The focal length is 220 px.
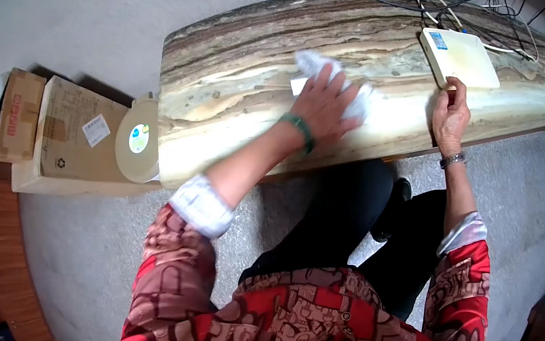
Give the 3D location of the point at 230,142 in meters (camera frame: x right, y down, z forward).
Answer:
(-0.073, -0.049, 0.379)

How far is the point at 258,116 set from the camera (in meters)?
0.378

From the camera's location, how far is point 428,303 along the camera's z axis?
0.750ft

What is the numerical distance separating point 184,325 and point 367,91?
39.3 cm

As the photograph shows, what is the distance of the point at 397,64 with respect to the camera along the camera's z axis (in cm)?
33.9

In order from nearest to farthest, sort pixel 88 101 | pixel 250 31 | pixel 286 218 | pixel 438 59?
pixel 438 59
pixel 250 31
pixel 88 101
pixel 286 218

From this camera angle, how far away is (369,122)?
1.114 ft

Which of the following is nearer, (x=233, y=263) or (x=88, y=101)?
(x=88, y=101)

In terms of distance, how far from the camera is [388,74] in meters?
0.342

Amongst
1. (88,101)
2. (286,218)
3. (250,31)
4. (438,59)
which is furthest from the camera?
(286,218)

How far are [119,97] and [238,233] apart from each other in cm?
66.5

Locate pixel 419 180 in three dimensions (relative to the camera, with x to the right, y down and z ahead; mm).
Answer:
(556, 40, 705)

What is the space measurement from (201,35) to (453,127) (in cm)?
53.7

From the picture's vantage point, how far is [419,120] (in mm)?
325

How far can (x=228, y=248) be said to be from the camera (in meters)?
0.829

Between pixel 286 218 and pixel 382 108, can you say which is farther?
pixel 286 218

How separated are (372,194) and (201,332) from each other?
0.353 metres

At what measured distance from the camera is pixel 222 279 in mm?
829

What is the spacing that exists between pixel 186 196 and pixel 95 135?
1.820 ft

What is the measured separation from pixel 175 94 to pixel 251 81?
0.558 feet

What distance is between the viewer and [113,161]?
0.604 meters

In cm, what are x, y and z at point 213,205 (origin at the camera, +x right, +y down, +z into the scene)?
(-6.8, 4.0, 24.9)

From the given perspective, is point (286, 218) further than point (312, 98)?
Yes
